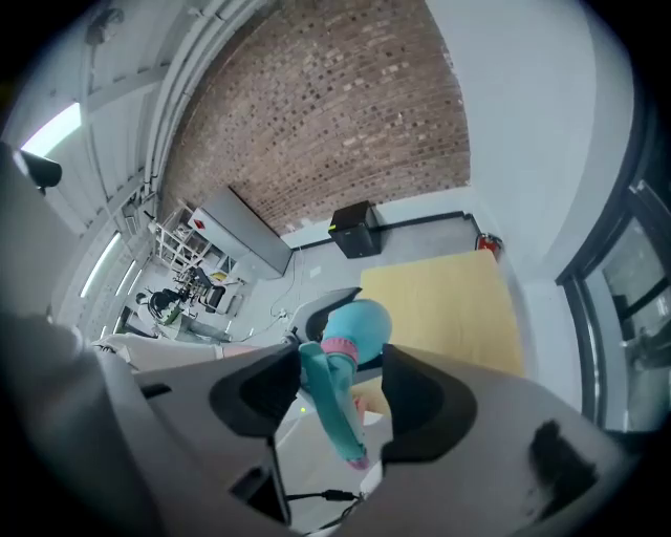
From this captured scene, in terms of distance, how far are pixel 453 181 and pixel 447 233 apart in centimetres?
54.1

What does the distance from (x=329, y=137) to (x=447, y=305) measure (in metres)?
1.595

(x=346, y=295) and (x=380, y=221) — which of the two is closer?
(x=346, y=295)

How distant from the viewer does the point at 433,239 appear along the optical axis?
155.5 centimetres

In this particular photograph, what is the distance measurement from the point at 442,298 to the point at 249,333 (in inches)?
104.39

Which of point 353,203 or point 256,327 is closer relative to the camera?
point 353,203

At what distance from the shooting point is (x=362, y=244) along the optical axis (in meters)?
1.729

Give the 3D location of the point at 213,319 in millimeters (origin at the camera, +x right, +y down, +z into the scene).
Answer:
(-2977, 1173, 3088)

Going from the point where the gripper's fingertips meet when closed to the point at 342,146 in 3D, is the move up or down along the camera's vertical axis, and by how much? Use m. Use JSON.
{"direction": "up", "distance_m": 1.207}

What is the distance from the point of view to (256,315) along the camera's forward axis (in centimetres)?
237.6

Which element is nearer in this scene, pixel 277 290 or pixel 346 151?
pixel 346 151

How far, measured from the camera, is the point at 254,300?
8.647ft

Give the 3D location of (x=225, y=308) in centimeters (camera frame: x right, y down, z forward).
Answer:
(-251.1, 86.6, 303.1)

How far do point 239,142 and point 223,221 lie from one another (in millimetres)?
999

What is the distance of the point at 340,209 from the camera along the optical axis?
182.3 cm

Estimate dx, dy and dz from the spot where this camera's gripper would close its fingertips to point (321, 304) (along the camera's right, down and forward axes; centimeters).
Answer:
(-1.6, -0.8, 9.4)

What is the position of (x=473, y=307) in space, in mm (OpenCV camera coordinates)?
(474, 134, 455)

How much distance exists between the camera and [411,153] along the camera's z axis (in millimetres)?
1174

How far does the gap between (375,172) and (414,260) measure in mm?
980

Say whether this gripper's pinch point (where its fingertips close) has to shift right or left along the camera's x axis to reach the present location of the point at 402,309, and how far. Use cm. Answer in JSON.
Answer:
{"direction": "right", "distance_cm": 25.7}

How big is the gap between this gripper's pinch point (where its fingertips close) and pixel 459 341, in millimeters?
548

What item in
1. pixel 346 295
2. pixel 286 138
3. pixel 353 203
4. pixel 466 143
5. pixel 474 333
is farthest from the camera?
pixel 353 203

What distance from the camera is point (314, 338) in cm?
20.1

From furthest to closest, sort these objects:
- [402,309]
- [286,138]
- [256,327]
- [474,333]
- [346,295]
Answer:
[256,327] → [286,138] → [402,309] → [474,333] → [346,295]

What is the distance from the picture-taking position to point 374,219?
5.863 feet

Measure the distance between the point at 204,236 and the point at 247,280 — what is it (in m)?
1.471

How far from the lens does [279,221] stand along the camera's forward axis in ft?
7.617
